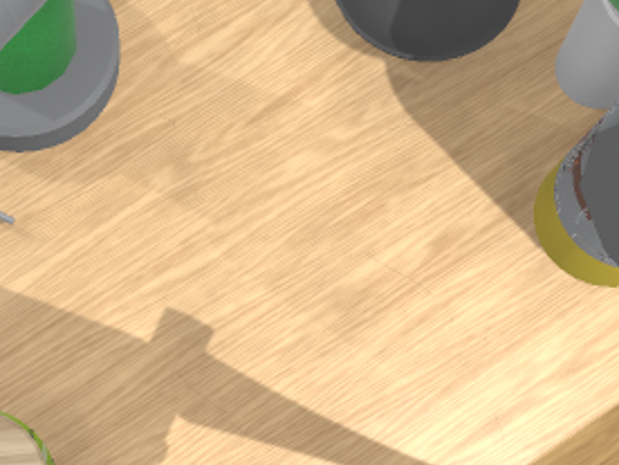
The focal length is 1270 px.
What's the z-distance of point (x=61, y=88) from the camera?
77.4cm
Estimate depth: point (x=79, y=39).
78.5cm
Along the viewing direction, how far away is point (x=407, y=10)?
85.4cm
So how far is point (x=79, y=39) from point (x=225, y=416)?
25.0cm
